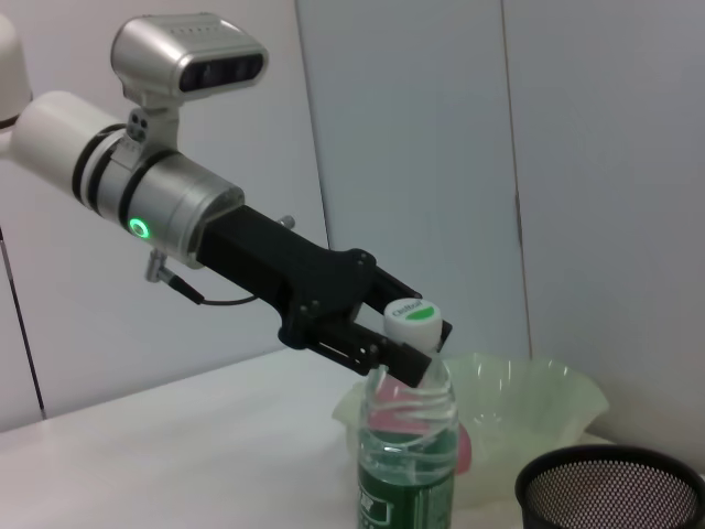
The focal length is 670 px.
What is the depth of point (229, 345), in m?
0.893
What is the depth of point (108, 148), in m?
0.378
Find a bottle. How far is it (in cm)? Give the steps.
Position in the image: (408, 454)
Endpoints: (361, 413), (456, 413)
Span in the image = 456 − 361 = 95 px
Physical span ≈ 5.4 cm
Depth = focal length × physical span / span in the image = 670 × 5.4 / 95 = 38.1 cm
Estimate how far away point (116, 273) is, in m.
0.810
